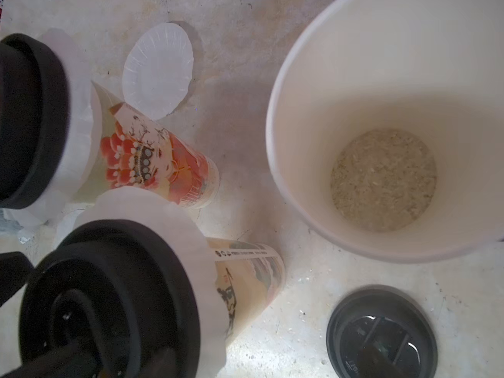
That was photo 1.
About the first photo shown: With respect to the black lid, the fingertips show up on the right side of the frame.
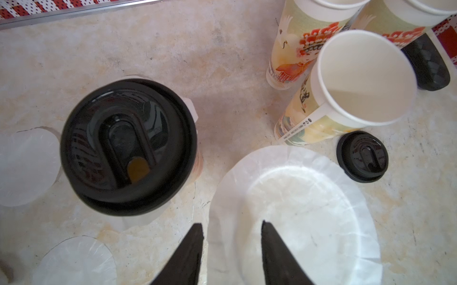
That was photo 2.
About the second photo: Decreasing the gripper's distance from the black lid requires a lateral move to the left.
